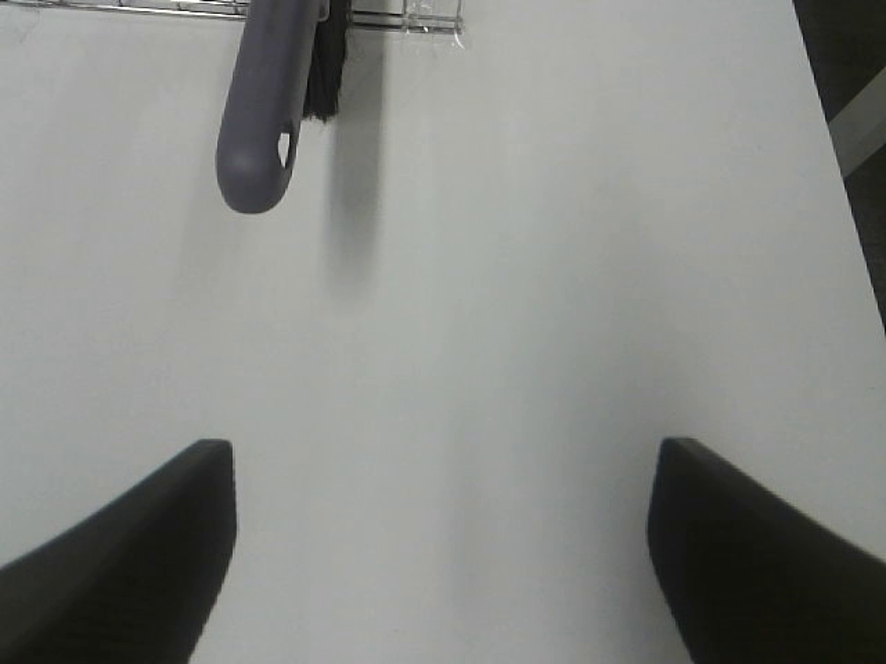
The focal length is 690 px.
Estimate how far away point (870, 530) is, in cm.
36.9
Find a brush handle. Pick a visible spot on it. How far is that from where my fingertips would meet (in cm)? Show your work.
Where the fingertips would meet: at (444, 487), depth ≈ 12.0 cm
Brush handle: at (269, 83), depth ≈ 28.1 cm
Ahead = object depth - fingertip depth = 28.1 - 12.0 = 16.1 cm
Right of the fingertips ≈ -7.0 cm
Down from the fingertips ≈ -12.2 cm
Straight-line distance = √(ahead² + right² + down²) = √(16.1² + (-7.0)² + (-12.2)²) = 21.4 cm
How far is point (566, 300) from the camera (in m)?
0.40
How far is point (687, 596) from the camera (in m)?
0.11
